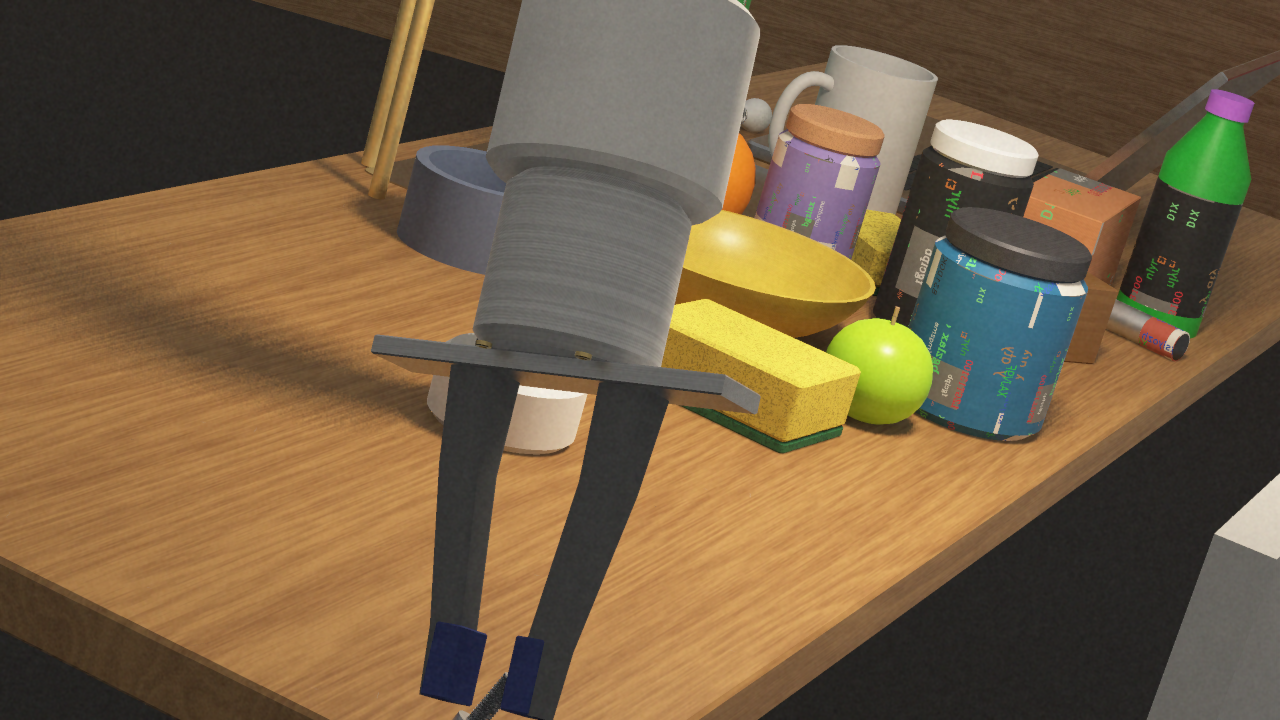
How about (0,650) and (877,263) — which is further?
(0,650)

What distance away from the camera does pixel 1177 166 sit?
72.07 inches

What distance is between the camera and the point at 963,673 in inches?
111.63

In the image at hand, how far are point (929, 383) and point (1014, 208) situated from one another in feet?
0.658

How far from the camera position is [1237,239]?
2212mm

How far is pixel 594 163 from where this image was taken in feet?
2.547

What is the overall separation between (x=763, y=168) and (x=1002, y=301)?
521mm

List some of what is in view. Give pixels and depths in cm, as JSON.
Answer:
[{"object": "jar", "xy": [998, 321], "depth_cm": 149.7}, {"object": "battery", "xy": [1148, 331], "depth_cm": 179.5}]

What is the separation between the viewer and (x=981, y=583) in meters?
3.100

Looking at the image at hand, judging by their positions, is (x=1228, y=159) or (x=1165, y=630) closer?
(x=1228, y=159)

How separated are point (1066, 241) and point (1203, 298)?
35.0 centimetres

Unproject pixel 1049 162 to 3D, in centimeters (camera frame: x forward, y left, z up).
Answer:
(223.8, -33.6, 16.2)

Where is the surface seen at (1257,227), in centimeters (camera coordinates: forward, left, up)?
(227.9, -51.6, 11.1)

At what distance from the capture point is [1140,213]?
86.81 inches

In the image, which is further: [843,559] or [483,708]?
[843,559]

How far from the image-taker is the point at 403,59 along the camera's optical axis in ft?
5.315

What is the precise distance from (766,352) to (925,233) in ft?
0.820

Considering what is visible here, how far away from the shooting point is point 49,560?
1.055m
